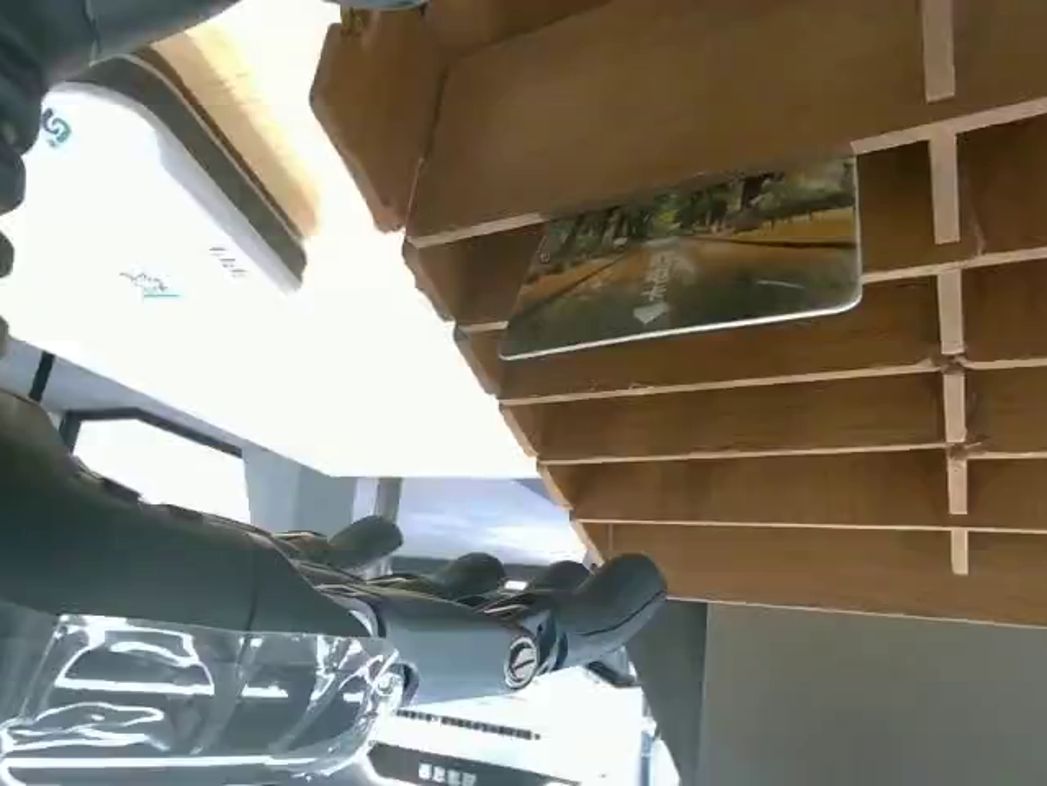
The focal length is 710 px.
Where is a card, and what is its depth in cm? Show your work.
Pixel: (683, 252)
Edge pixels: (523, 280), (860, 232)
Apparent size = √((860 - 523)² + (280 - 232)²) = 340 px
True size ≈ 5.2 cm
Depth = focal length · true size / apparent size = 710 · 5.2 / 340 = 10.9 cm
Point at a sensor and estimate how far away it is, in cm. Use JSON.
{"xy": [157, 246], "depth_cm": 27.2}
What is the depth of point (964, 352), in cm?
12.6
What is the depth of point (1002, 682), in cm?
29.5
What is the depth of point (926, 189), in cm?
11.8
